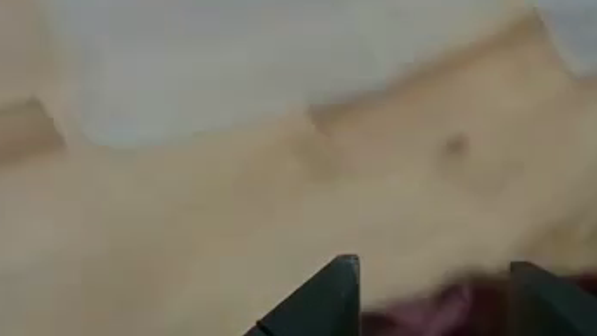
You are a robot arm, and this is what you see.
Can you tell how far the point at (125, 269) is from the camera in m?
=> 0.232
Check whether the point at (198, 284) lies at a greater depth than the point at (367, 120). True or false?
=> False
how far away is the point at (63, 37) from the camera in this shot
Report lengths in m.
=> 0.262
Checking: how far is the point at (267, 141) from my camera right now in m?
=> 0.281
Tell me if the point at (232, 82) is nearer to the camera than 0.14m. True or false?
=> False
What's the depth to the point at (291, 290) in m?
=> 0.254
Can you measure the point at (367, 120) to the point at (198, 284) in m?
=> 0.130
